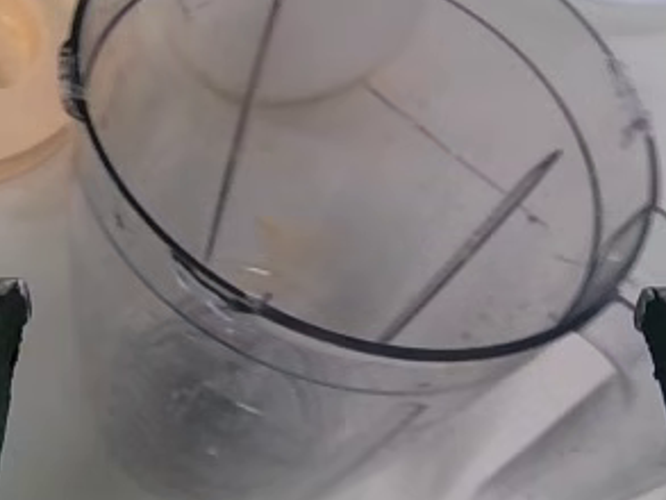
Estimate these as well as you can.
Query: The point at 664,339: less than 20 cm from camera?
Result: yes
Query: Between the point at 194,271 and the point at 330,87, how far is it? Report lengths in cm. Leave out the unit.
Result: 11.9
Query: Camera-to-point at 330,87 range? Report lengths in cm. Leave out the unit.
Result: 25.4
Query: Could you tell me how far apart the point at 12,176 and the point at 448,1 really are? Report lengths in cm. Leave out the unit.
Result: 18.9
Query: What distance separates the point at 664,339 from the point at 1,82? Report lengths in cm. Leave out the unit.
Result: 30.9
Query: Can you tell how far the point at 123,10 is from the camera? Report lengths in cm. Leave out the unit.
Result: 18.7
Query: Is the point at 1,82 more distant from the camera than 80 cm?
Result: no
